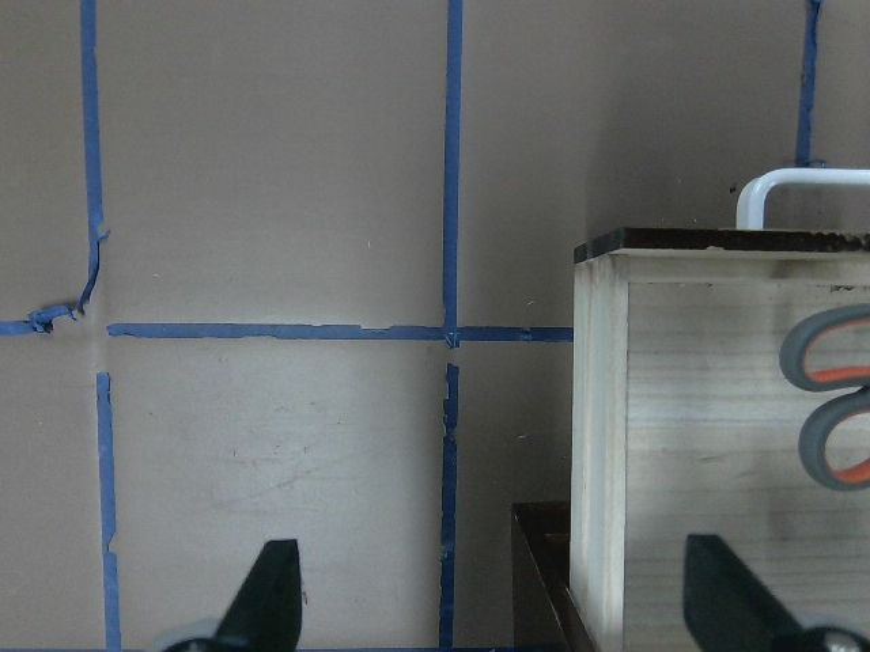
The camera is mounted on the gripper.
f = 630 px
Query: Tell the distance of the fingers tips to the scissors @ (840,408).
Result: 26.3 centimeters
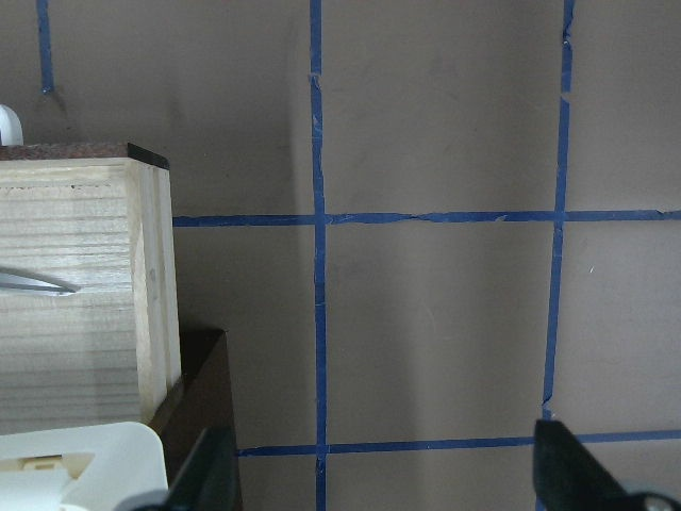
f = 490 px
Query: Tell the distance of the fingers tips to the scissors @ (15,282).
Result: 31.6 centimeters
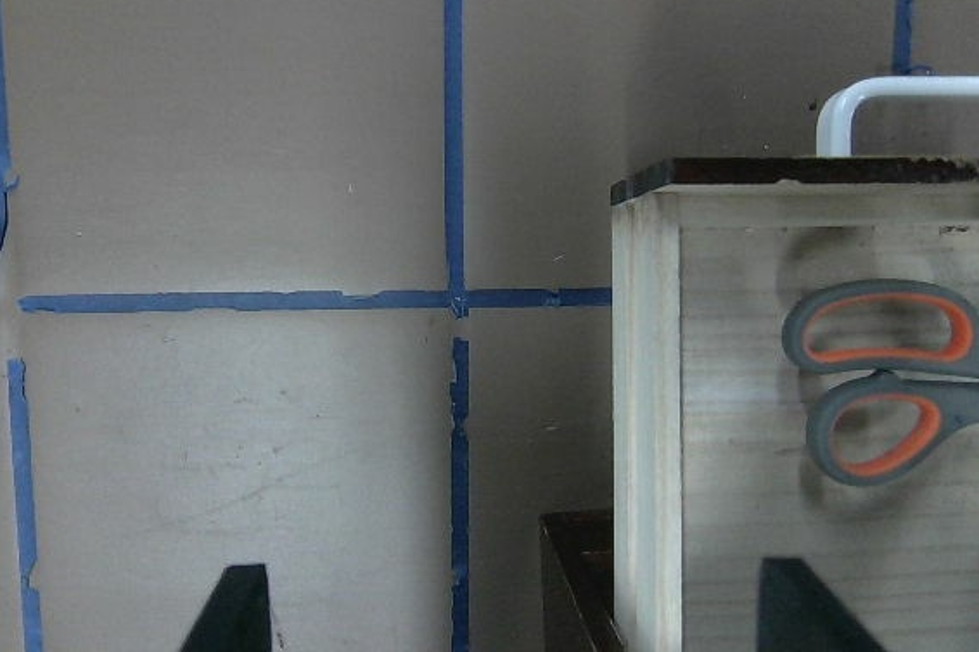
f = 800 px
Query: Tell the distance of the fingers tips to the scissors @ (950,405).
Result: 26.1 centimeters
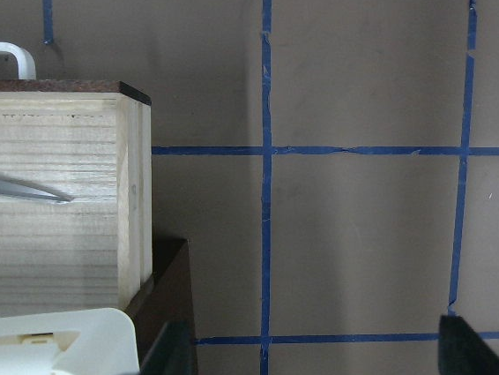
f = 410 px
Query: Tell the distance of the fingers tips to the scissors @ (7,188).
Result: 32.7 centimeters
